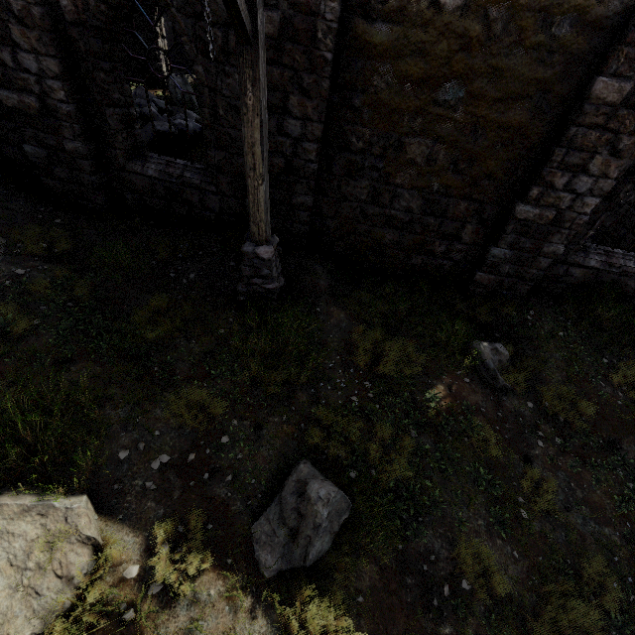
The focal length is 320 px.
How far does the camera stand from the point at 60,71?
18.3ft

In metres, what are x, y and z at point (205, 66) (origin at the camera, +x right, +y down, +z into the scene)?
(-1.93, -4.32, 5.48)

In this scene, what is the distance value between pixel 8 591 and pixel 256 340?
3.61m

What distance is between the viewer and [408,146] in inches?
235

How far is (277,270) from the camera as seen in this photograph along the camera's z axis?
606 cm

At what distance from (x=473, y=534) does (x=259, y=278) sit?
5.11m

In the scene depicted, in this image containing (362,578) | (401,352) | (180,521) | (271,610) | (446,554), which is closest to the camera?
(271,610)

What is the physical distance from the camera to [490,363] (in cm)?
635

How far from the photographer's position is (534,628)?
3666 millimetres

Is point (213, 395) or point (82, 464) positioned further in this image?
point (213, 395)

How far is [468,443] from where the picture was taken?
17.1 feet

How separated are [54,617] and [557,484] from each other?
6393 millimetres

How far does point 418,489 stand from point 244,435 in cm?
263

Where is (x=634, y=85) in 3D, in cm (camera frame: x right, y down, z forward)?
(470, -344, 471)

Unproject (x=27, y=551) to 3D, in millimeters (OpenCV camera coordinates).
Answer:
(-2565, 2066, 2807)

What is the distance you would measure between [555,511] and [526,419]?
1.58 m

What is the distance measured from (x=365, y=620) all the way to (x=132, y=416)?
12.0ft

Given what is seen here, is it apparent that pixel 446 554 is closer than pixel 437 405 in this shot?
Yes

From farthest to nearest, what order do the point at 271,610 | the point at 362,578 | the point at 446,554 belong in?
the point at 446,554, the point at 362,578, the point at 271,610

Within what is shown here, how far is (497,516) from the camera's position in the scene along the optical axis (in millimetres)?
4488

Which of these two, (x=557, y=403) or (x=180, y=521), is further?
(x=557, y=403)

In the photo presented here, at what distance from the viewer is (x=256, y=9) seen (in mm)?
3467

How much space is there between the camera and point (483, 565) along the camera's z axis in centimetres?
414
